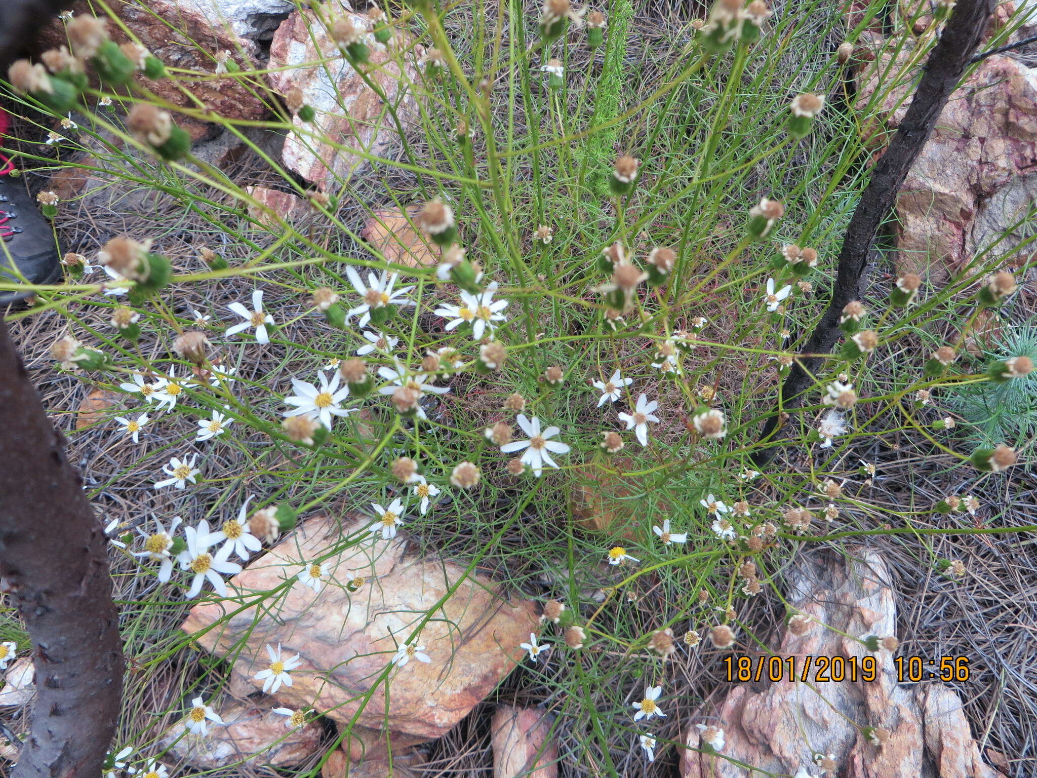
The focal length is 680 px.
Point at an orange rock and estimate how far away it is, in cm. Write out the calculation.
Location: (371, 630)
Endpoints: (197, 605), (521, 655)
Span in pixels = √((521 − 197)² + (655 − 605)²) = 328 px
Physical span ≈ 22.5 cm
Depth = focal length × physical span ÷ span in pixels = 680 × 22.5 ÷ 328 = 46.6 cm
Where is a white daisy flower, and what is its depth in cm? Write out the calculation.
Location: (205, 560)
Endpoints: (193, 527), (220, 595)
Span in pixels = √((220 − 193)² + (595 − 527)²) = 73 px
Physical span ≈ 3.9 cm
Depth = focal length × physical span ÷ span in pixels = 680 × 3.9 ÷ 73 = 36.3 cm
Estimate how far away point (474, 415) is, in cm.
55.0
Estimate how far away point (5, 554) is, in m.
0.303
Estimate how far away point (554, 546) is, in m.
0.487
